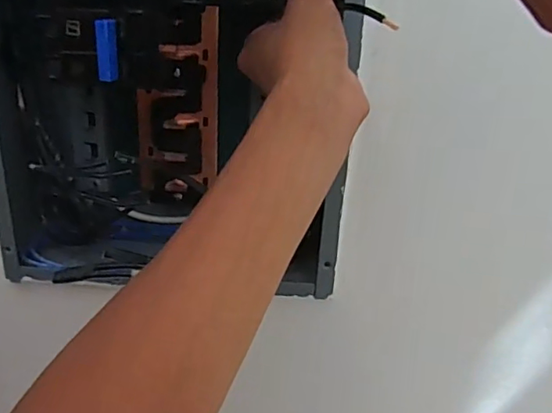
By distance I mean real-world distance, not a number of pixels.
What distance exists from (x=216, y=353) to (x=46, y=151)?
0.250 m

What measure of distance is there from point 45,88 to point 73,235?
0.409 feet

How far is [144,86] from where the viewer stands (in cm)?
41.7

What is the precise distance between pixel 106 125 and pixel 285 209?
0.707 ft

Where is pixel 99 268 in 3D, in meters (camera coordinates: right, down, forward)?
(-0.105, 0.037, 0.315)

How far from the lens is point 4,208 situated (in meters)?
0.385

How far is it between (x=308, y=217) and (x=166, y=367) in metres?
0.108

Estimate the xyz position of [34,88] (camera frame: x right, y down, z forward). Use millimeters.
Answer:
(-181, -87, 395)

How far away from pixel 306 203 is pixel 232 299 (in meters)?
0.065

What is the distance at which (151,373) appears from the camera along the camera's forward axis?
22.8cm

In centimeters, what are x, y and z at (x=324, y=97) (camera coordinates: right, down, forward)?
(2.3, -5.6, 29.3)

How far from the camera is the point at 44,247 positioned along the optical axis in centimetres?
44.8

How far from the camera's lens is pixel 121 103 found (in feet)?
1.386

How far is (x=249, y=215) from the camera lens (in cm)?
26.7

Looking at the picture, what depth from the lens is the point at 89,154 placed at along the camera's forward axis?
1.421 feet

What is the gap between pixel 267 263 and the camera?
0.272m

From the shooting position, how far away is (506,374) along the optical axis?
17.82 inches
